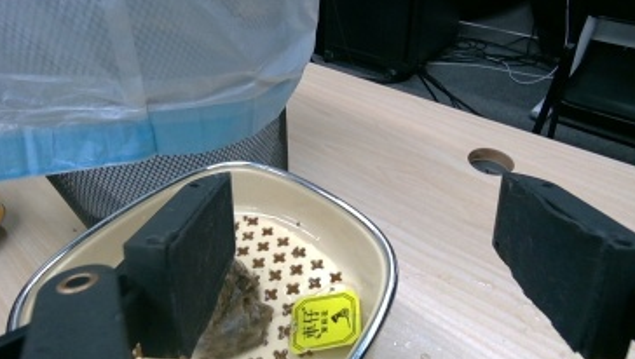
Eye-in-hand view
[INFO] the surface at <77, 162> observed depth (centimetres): 20.6
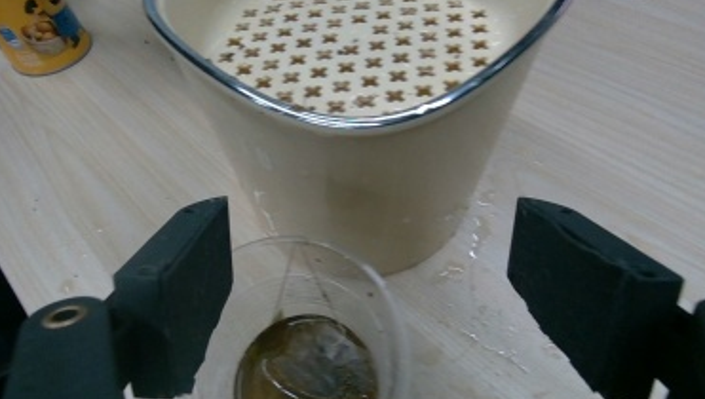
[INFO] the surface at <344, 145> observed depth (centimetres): 12.2
